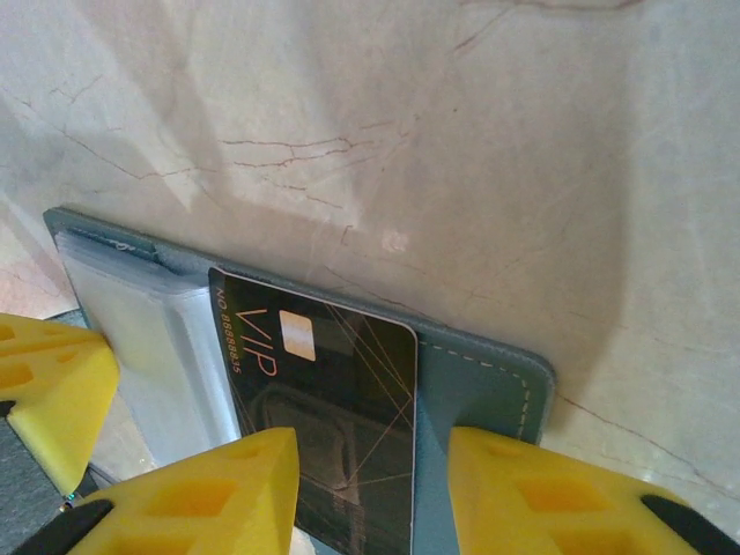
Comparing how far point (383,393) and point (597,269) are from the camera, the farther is point (383,393).
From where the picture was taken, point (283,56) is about 7.4 cm away.
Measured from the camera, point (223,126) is 8.9 cm away.
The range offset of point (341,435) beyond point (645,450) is 3.1 cm.
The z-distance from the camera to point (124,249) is 12.7 cm.
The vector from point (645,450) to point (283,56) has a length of 8.7 cm.
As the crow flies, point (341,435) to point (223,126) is 7.1 cm.
